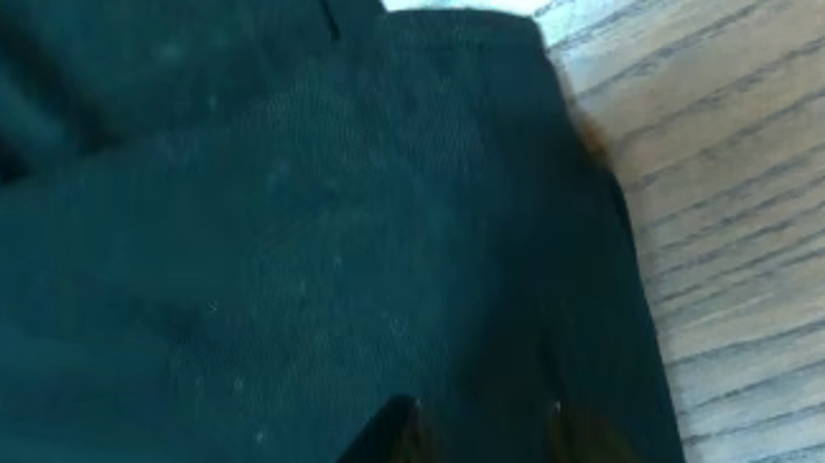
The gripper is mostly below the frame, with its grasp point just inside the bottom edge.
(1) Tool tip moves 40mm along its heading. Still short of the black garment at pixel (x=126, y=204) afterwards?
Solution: Yes.
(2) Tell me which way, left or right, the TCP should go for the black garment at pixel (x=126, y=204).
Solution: It's left for the black garment at pixel (x=126, y=204).
